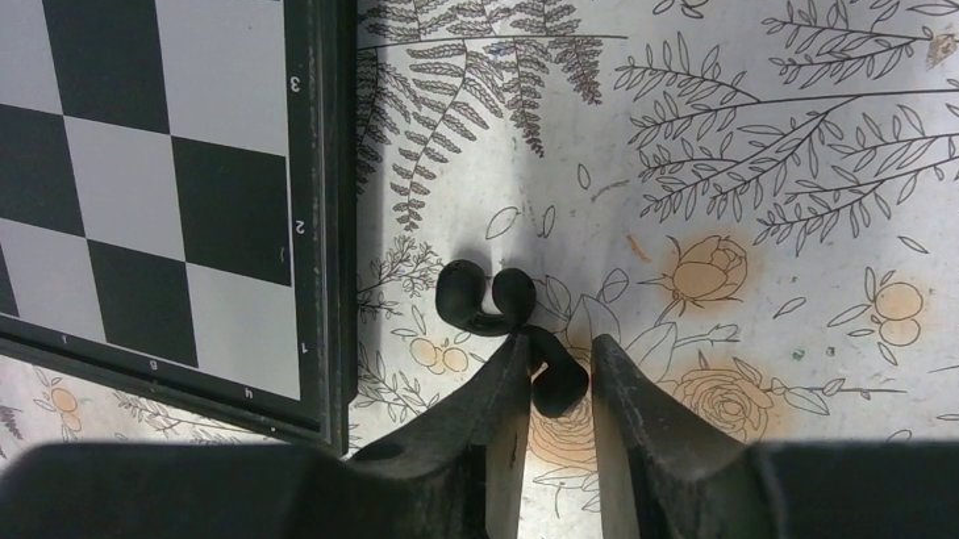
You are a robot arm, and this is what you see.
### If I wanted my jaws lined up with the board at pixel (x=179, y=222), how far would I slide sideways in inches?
Best guess: 4.1 in to the left.

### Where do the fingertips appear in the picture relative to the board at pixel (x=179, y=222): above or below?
The fingertips appear below the board at pixel (x=179, y=222) in the picture.

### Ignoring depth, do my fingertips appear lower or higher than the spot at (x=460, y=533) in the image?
In the image, the fingertips appear higher than the spot at (x=460, y=533).

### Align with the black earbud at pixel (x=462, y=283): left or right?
Left for the black earbud at pixel (x=462, y=283).

